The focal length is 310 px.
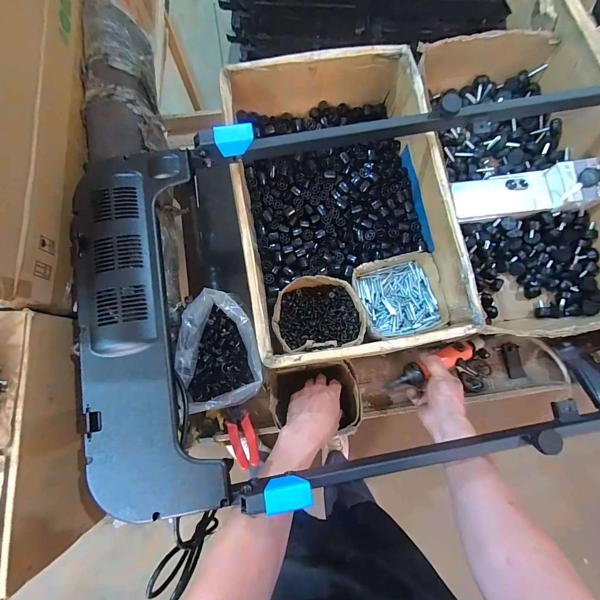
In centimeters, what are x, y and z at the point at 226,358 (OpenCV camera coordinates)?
(-12.3, 9.8, 52.1)

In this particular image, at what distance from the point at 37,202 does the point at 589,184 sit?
91.4 centimetres

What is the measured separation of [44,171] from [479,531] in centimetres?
72.7

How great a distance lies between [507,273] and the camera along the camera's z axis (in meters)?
0.638

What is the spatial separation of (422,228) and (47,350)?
64.5 cm

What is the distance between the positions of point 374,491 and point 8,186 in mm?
1184

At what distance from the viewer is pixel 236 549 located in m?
0.362

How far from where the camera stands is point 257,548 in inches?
14.39

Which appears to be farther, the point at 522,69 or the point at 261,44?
the point at 261,44

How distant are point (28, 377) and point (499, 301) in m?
0.806

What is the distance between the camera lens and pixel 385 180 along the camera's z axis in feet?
2.055

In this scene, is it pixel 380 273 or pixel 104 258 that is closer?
pixel 104 258

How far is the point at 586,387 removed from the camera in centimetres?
60.8

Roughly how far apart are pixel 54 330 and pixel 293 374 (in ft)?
1.284

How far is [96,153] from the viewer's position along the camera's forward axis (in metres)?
0.486

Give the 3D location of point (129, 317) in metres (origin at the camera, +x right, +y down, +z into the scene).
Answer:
(-0.222, 0.022, 0.403)

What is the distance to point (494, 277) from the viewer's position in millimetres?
636

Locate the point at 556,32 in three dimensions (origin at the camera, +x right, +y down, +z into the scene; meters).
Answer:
(0.508, -0.529, 0.612)

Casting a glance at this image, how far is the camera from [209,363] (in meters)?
0.514

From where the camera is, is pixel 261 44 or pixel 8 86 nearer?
pixel 8 86

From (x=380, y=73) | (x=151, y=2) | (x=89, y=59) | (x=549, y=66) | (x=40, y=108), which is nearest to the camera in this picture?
(x=40, y=108)

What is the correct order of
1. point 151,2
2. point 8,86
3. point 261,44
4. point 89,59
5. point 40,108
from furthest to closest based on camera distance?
point 261,44 → point 151,2 → point 89,59 → point 40,108 → point 8,86

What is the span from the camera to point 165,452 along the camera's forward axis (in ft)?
1.250
